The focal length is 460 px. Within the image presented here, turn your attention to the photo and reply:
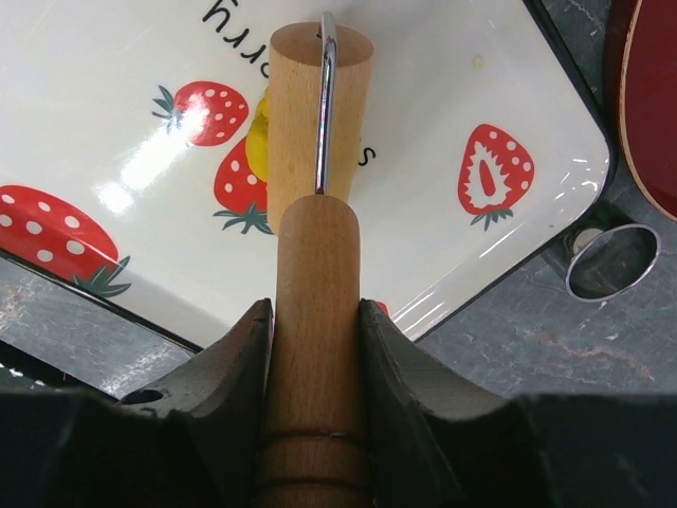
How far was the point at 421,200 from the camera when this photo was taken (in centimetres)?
27.0

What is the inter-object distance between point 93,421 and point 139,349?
29.7 centimetres

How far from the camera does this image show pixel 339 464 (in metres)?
0.100

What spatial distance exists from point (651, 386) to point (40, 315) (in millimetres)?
530

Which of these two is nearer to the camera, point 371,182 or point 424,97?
point 424,97

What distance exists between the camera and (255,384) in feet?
0.309

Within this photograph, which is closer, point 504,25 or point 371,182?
point 504,25

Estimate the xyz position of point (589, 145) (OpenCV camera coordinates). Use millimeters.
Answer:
(142, -61, 264)

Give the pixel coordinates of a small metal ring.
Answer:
[613,261]

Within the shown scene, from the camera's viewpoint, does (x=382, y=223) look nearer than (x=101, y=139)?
No

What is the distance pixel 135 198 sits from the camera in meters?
0.234

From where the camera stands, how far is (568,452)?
1.28 inches

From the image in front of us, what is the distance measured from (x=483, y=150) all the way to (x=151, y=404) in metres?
0.235

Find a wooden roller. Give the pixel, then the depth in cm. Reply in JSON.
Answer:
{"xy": [316, 95], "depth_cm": 17.1}

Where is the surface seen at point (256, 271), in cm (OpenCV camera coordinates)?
(-5.0, 1.1, 27.7)

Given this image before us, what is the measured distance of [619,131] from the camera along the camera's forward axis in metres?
0.249

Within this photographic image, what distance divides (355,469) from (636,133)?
26.9 cm

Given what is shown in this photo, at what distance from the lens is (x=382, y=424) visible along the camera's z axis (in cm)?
7.5

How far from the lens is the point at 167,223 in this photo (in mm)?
246
